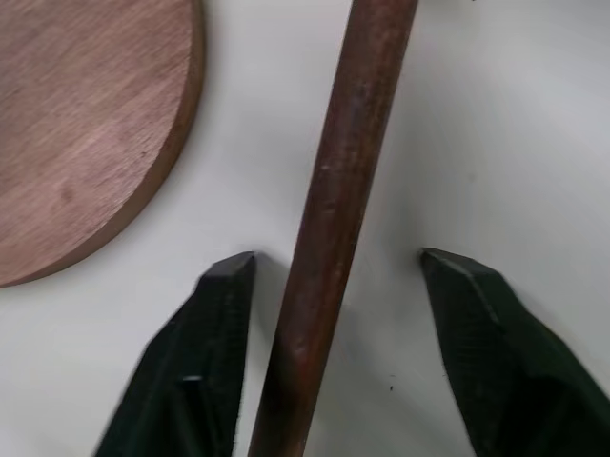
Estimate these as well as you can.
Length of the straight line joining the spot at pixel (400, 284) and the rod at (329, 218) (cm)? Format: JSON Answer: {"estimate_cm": 3.3}
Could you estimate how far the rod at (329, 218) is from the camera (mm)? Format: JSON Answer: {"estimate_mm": 78}
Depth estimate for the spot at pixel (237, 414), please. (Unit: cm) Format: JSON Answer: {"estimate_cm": 7.5}
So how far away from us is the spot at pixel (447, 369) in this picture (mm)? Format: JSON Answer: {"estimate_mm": 81}
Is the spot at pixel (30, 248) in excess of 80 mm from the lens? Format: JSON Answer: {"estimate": true}
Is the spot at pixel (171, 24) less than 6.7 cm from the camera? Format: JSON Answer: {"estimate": false}
